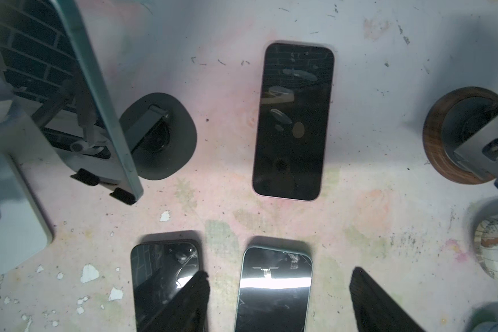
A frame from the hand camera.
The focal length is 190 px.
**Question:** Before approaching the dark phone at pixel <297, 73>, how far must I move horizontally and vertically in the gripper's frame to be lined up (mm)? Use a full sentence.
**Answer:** To line the gripper up with the dark phone at pixel <297, 73> in its own frame, it should move 25mm to the right and 80mm up.

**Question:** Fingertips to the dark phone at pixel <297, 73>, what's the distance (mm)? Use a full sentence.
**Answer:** The dark phone at pixel <297, 73> lies roughly 174mm from the fingertips.

